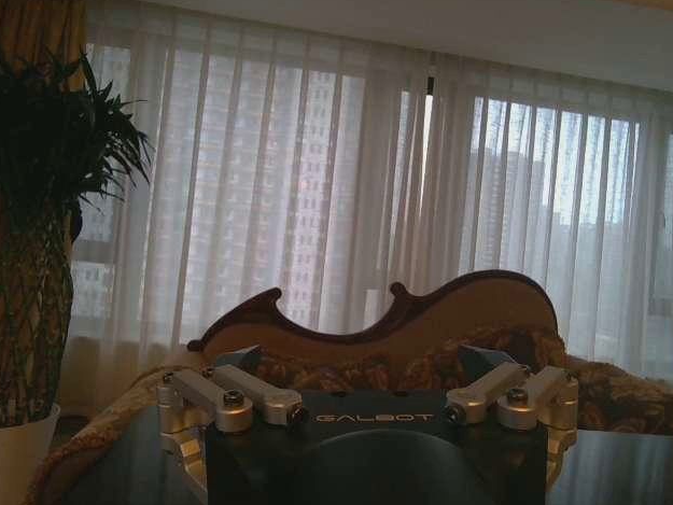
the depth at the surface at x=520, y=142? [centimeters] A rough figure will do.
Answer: 268 centimeters, roughly.
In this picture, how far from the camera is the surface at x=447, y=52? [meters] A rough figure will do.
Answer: The camera is 2.36 meters from the surface at x=447, y=52.
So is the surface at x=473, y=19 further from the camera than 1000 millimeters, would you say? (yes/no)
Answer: Yes.
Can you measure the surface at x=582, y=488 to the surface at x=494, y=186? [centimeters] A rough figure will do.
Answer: My estimate is 236 centimeters.
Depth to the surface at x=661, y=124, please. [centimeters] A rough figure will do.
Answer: Maybe 278 centimeters.
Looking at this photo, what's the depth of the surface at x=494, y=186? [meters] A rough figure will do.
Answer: That's 2.66 meters.
